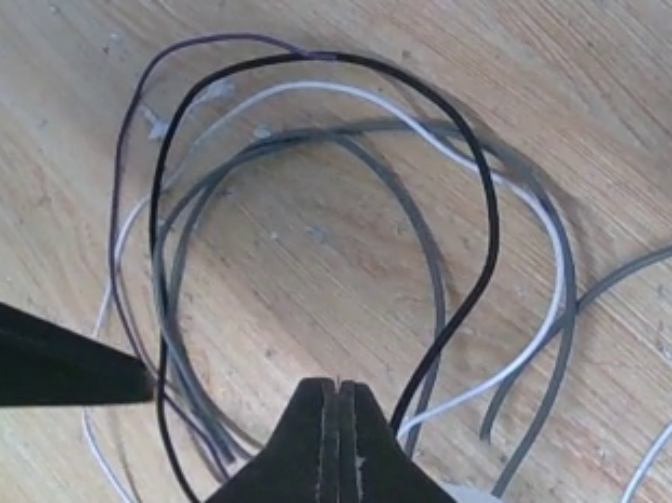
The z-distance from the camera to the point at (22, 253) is 340 mm.
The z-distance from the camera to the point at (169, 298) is 301 mm.
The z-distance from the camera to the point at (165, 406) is 303 mm.
